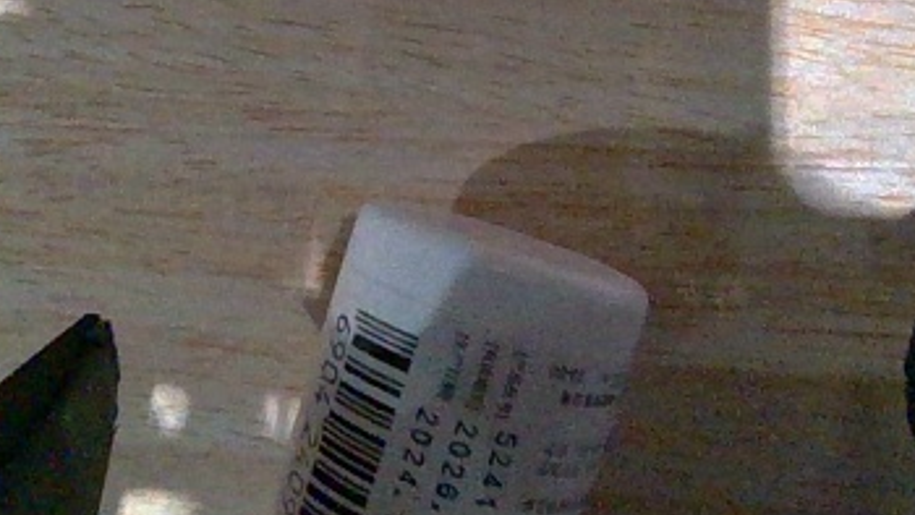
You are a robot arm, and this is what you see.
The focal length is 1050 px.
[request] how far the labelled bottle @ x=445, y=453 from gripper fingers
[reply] 0.014 metres
